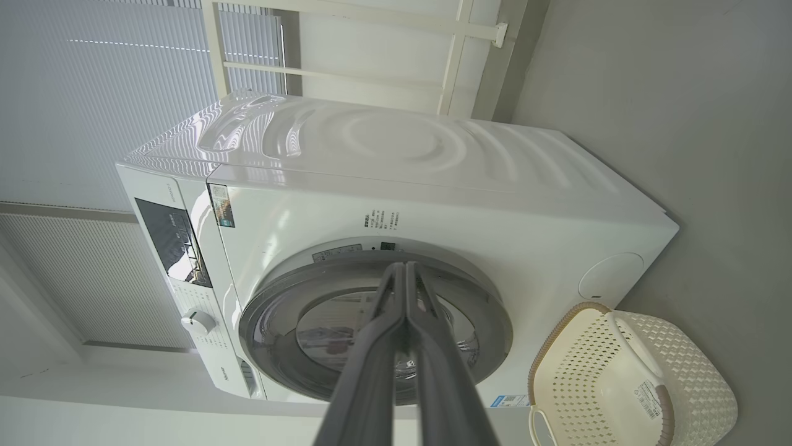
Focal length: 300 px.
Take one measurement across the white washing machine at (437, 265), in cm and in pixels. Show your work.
True size: about 77.1 cm
Opposite edges: (147, 233), (631, 287)
Apparent size = sqrt((631 - 147)^2 + (287 - 233)^2) = 487 px
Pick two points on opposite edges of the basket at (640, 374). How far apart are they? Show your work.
True size: about 28.5 cm
Opposite edges: (529, 374), (719, 374)
Apparent size = 719 - 529 = 190 px
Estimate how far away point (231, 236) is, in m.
0.422
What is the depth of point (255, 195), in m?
0.379
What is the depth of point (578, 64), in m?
0.725
